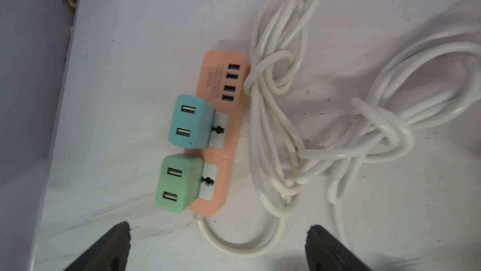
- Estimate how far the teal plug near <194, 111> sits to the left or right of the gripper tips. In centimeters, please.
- left 2.1 cm
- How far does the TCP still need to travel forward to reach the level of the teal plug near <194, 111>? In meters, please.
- 0.087 m
